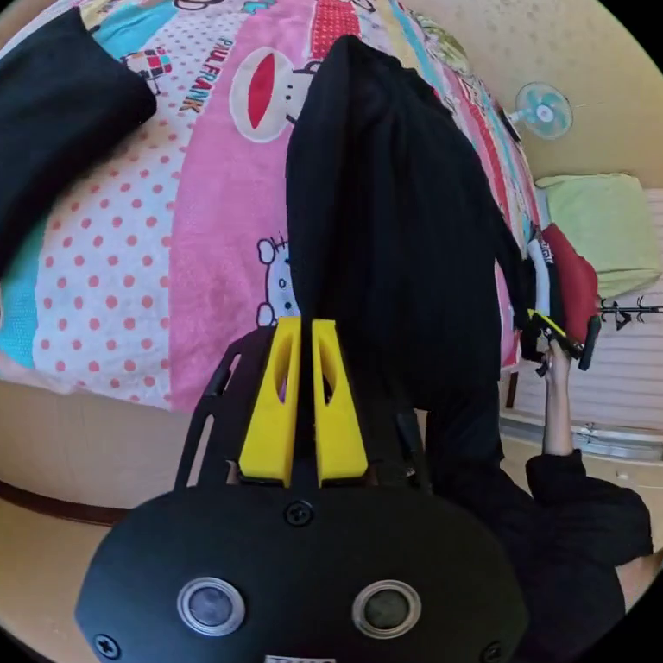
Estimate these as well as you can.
Distance, the point at column 268, row 529 to the point at column 177, row 357?
[A] 21 in [B] 4 in [C] 7 in [D] 12 in
[C] 7 in
Is distance camera to the point at column 172, row 428 smaller than 10 in?
[A] No [B] Yes
[B] Yes
i need the depth for the point at column 178, row 400
[A] 4 in [B] 7 in
[B] 7 in
Which is farther out, the point at column 268, row 529 or the point at column 215, row 279?
[A] the point at column 215, row 279 [B] the point at column 268, row 529
[A] the point at column 215, row 279
Please report the distance between the lens and the point at column 129, row 193.
[A] 1 in [B] 3 in [C] 10 in [D] 5 in
[D] 5 in
